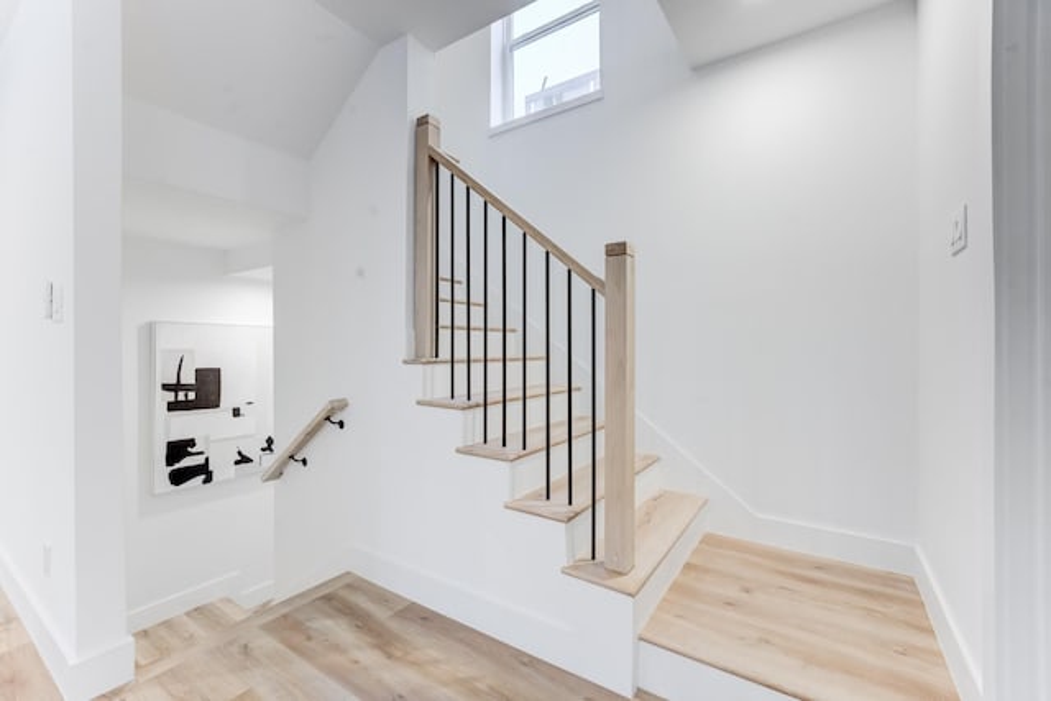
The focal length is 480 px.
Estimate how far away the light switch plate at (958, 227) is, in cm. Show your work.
Opposite edges: (961, 205), (959, 254)
Actual span ~ 14.6 cm
Span in the image = sqrt((961 - 959)**2 + (254 - 205)**2) = 49 px
Distance from the camera = focal length * actual span / span in the image = 480 * 14.6 / 49 = 143.0 cm
